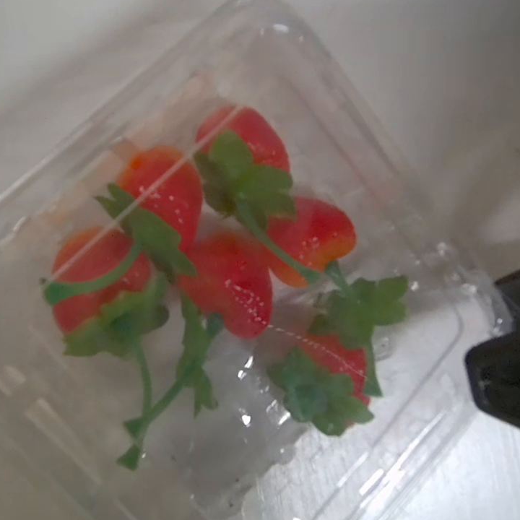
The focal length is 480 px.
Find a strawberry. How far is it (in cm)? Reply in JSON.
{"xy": [232, 285], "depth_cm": 12.4}
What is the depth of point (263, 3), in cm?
13.5
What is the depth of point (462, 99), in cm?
14.8
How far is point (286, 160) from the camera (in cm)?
13.1
